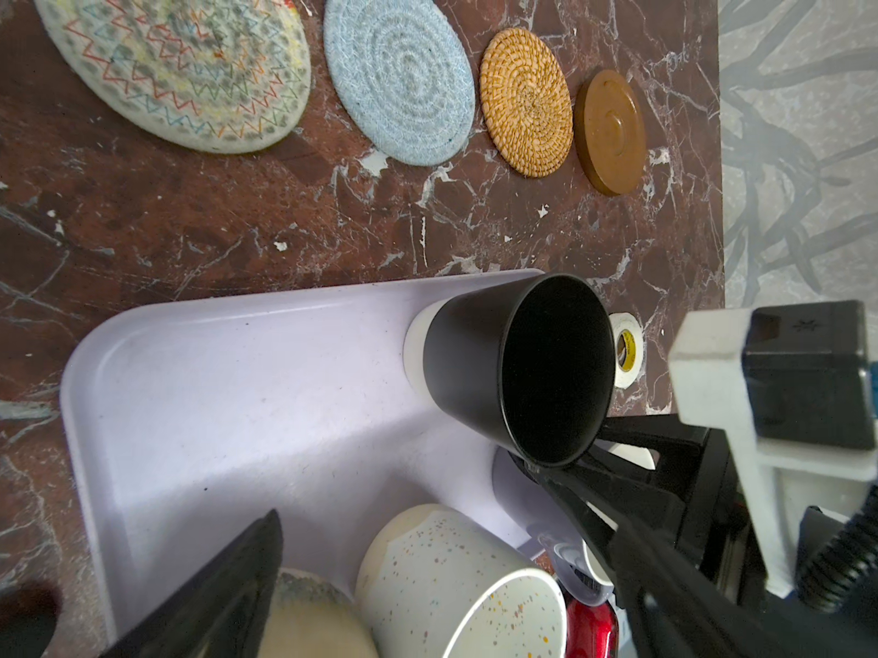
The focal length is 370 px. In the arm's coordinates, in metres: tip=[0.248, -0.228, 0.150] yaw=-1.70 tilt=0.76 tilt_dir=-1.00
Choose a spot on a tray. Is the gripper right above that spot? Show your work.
Tray: pixel (245, 405)
Spot straight below the gripper: (296, 425)
Gap right in the picture ≈ -0.026 m
Gap up in the picture ≈ 0.014 m
Picture right, in the arm's axes = (cos(yaw), sin(yaw)) = (cos(-1.70), sin(-1.70)) = (-0.129, -0.992)
Picture up, in the arm's axes = (-sin(yaw), cos(yaw)) = (0.992, -0.129)
Move = gap right * picture right + gap up * picture up = -0.026 * (-0.129, -0.992) + 0.014 * (0.992, -0.129) = (0.017, 0.024) m
Goal = tip + move = (0.248, -0.228) + (0.017, 0.024) = (0.265, -0.204) m
Distance to move = sqrt(0.017^2 + 0.024^2) = 0.029 m
Lined up (within 0.02 m)? 0.029 >= 0.02, so no
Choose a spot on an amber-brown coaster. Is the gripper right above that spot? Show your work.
Amber-brown coaster: pixel (610, 129)
Spot straight below the gripper: (296, 425)
Gap right in the picture ≈ 0.292 m
Gap up in the picture ≈ 0.231 m
Picture right, in the arm's axes = (cos(yaw), sin(yaw)) = (cos(-1.70), sin(-1.70)) = (-0.129, -0.992)
Picture up, in the arm's axes = (-sin(yaw), cos(yaw)) = (0.992, -0.129)
Move = gap right * picture right + gap up * picture up = 0.292 * (-0.129, -0.992) + 0.231 * (0.992, -0.129) = (0.191, -0.319) m
Goal = tip + move = (0.248, -0.228) + (0.191, -0.319) = (0.439, -0.547) m
Distance to move = sqrt(0.191^2 + (-0.319)^2) = 0.372 m
Lined up (within 0.02 m)? 0.372 >= 0.02, so no
